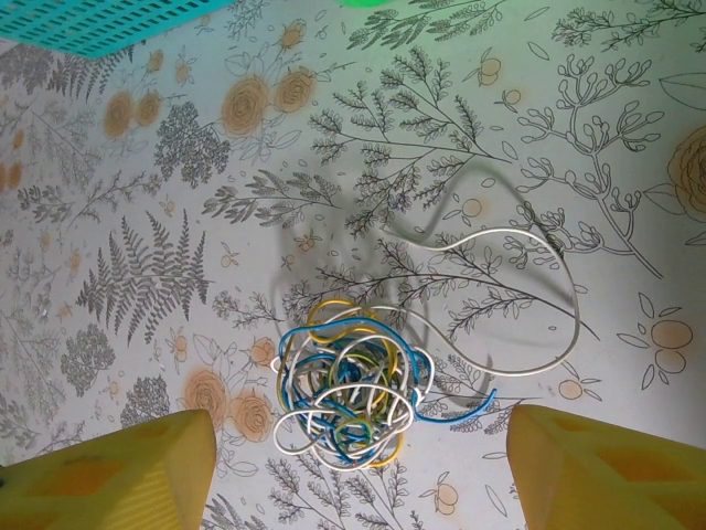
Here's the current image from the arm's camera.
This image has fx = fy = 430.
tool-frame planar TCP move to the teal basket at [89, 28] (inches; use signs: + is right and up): [-8.0, 3.9]
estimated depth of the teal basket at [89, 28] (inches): 12.9
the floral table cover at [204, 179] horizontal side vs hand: left
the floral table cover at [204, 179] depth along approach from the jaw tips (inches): 8.9
